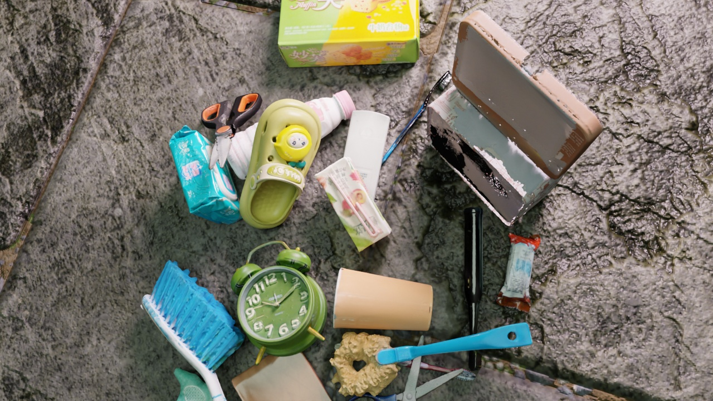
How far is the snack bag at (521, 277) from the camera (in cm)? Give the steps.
Edge pixels: (533, 235), (521, 311)
True span parallel to the image plane ≈ 10.2 cm
Span in pixels = √((533 − 521)² + (311 − 235)²) = 77 px
Focal length ≈ 510 px
Distance from the camera = focal length × true span / span in pixels = 510 × 10.2 / 77 = 67.6 cm
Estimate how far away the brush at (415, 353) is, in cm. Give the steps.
Edge pixels: (335, 354), (531, 343)
True span parallel to the image plane ≈ 23.8 cm
Span in pixels = √((531 − 335)² + (354 − 343)²) = 196 px
Distance from the camera = focal length × true span / span in pixels = 510 × 23.8 / 196 = 61.9 cm
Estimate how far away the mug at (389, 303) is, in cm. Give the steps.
Edge pixels: (334, 298), (432, 306)
True span parallel to the image plane ≈ 12.9 cm
Span in pixels = √((432 − 334)² + (306 − 298)²) = 98 px
Distance from the camera = focal length × true span / span in pixels = 510 × 12.9 / 98 = 67.1 cm
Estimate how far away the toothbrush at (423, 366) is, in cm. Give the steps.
Edge pixels: (336, 344), (475, 377)
True span parallel to the image plane ≈ 18.6 cm
Span in pixels = √((475 − 336)² + (377 − 344)²) = 143 px
Distance from the camera = focal length × true span / span in pixels = 510 × 18.6 / 143 = 66.3 cm
